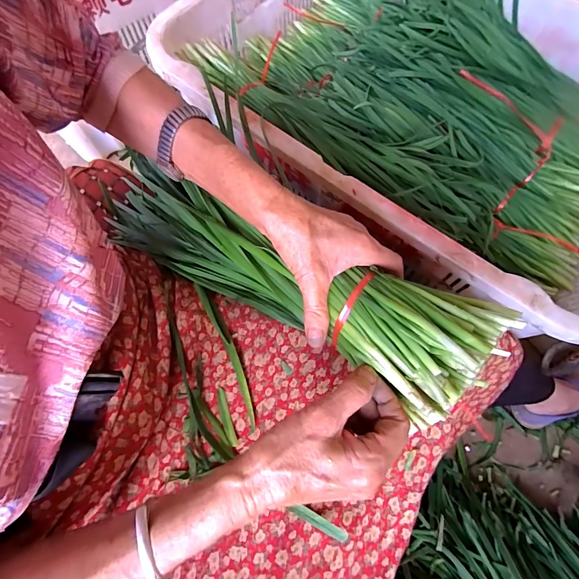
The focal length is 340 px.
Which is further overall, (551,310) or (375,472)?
(551,310)

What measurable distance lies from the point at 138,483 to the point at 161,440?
3.8cm

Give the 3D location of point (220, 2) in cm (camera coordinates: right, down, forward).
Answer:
(-10.2, -42.2, 50.3)

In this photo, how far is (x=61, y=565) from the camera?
21.0 cm

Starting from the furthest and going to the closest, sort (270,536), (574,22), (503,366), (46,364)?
1. (574,22)
2. (503,366)
3. (270,536)
4. (46,364)

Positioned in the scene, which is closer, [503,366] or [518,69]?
[503,366]

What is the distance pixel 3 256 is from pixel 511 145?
0.621 m

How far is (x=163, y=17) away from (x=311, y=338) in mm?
492

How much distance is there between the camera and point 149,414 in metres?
0.313

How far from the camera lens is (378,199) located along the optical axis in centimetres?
36.8

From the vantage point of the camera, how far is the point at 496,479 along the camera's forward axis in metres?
0.613

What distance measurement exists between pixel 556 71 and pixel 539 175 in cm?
18.9

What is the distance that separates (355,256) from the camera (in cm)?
27.5

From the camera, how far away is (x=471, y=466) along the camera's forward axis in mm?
618

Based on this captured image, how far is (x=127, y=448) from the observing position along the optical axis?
29.8 centimetres

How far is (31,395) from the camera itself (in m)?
0.202

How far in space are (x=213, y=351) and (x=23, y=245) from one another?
0.676 ft

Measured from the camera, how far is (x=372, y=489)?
21.9cm

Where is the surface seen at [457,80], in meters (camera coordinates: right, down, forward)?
(0.252, -0.313, 0.512)

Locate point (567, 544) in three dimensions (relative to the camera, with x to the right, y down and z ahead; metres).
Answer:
(0.444, 0.408, 0.546)

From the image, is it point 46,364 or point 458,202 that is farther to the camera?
point 458,202

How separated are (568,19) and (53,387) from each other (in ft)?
2.521

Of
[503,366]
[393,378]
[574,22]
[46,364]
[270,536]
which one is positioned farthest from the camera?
[574,22]
